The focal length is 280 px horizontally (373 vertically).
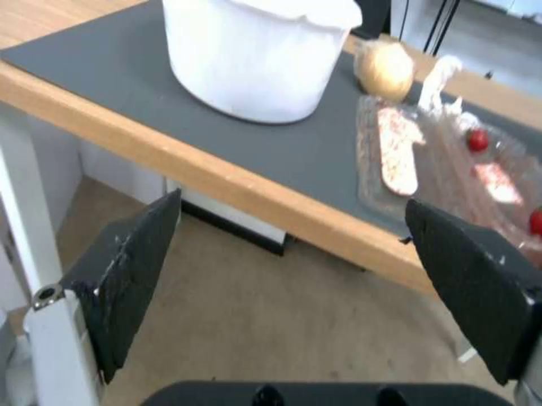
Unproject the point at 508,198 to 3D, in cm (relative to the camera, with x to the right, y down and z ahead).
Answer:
(25.3, -0.5, 28.7)

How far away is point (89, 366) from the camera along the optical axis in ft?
0.205

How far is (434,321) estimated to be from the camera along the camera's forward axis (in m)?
1.204

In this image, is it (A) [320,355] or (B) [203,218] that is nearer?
(A) [320,355]

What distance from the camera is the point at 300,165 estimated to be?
0.866ft

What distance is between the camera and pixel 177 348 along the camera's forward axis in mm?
925

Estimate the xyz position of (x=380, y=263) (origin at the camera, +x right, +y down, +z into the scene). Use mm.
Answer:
(93, 37, 231)

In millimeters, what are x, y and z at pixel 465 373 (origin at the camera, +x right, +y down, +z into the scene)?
(780, 508, 1082)

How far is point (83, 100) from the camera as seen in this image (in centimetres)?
24.9

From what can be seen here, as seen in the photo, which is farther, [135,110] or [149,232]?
[135,110]

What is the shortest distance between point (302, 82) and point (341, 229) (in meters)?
0.117

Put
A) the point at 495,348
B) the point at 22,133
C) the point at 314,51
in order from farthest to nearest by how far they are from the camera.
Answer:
the point at 22,133 → the point at 314,51 → the point at 495,348

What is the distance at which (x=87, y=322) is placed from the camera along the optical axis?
0.227ft

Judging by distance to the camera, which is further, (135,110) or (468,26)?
(468,26)

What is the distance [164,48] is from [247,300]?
85.9 centimetres

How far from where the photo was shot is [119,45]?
1.060 feet

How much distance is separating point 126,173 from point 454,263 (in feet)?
4.456

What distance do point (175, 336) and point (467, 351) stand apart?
1.139 meters

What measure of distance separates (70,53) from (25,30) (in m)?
0.063

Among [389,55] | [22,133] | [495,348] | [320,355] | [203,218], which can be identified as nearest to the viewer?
[495,348]

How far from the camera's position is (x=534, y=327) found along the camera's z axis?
67 mm

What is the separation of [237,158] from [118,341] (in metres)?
0.183

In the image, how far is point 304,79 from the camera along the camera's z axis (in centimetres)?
27.0
